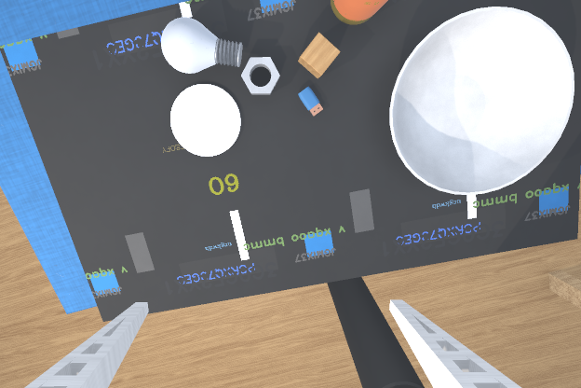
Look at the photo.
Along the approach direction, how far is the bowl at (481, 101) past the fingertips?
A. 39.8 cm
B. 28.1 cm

B.

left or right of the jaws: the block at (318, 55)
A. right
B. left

A.

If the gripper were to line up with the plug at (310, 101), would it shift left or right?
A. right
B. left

A.

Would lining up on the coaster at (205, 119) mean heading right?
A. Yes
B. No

B.

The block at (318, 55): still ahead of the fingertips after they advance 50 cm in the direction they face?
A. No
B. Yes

A.

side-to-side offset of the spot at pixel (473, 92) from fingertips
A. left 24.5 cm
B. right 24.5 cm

B.

